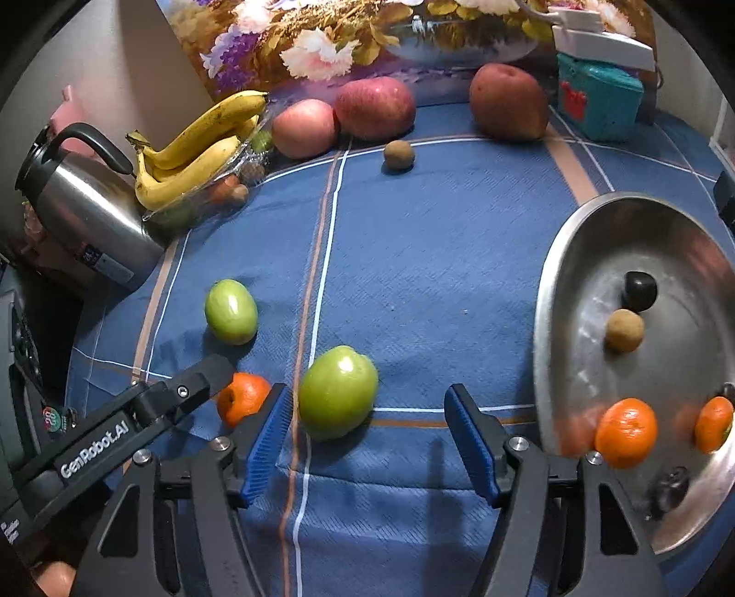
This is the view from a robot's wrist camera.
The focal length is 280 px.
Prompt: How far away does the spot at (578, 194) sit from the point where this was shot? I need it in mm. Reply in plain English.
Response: In camera coordinates, the spot at (578, 194) has a depth of 152 mm.

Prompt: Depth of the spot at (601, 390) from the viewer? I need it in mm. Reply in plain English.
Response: Along the camera's viewing axis, the spot at (601, 390) is 112 mm out.

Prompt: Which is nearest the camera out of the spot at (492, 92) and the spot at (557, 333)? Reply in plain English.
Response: Of the two, the spot at (492, 92) and the spot at (557, 333), the one nearest the camera is the spot at (557, 333).

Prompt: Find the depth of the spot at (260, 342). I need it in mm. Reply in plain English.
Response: Seen from the camera, the spot at (260, 342) lies at a depth of 191 mm.

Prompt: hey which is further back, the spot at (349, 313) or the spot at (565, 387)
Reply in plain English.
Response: Between the spot at (349, 313) and the spot at (565, 387), the more distant from the lens is the spot at (349, 313).

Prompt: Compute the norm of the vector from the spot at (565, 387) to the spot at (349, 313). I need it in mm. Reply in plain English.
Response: The Euclidean distance from the spot at (565, 387) to the spot at (349, 313) measures 134 mm.

